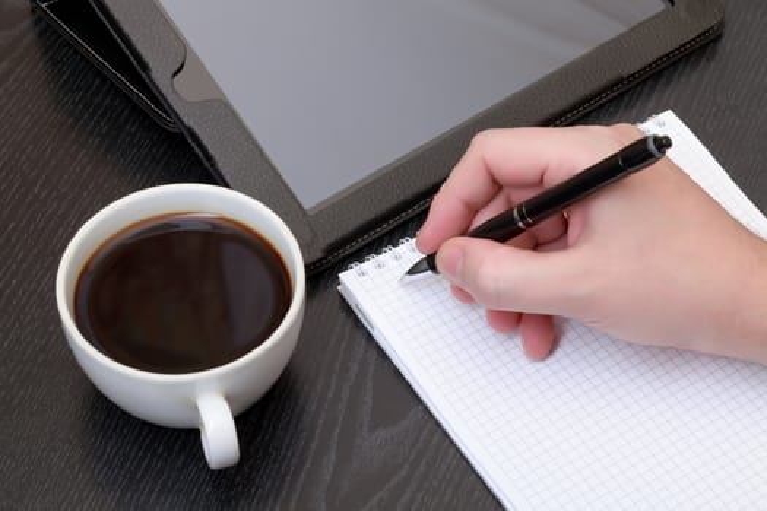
[request] does the white ceramic coffee cup exceed 400mm in distance from the camera
Answer yes or no.
[reply] Yes
[request] camera distance: pixel column 592, row 69 less than the black pen? Answer yes or no.
[reply] No
[request] How far is pixel column 465, row 113 from where the picture was taken?
[reply] Approximately 783mm
[request] I'd like the distance from the camera to pixel column 585, row 333.
[reply] Approximately 735mm
[request] What is the depth value of pixel column 713, row 419?
[reply] Approximately 710mm
